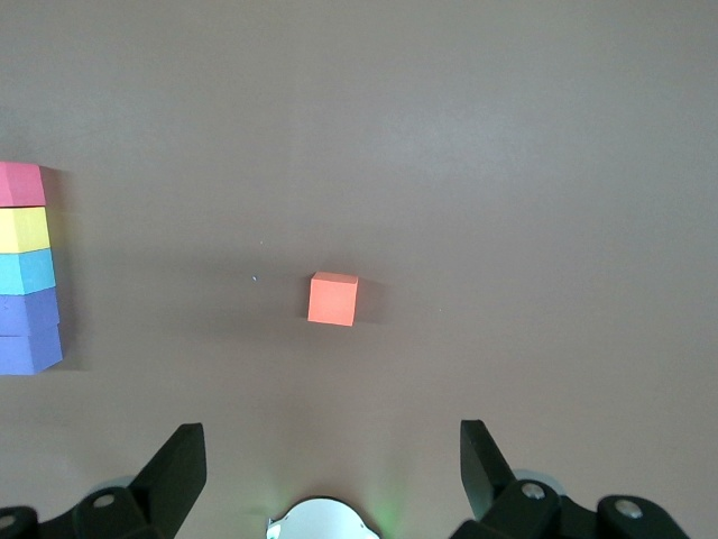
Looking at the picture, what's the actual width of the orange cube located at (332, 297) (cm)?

I'd put it at 6.3 cm.

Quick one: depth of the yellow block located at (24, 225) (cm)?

Its depth is about 61.0 cm.

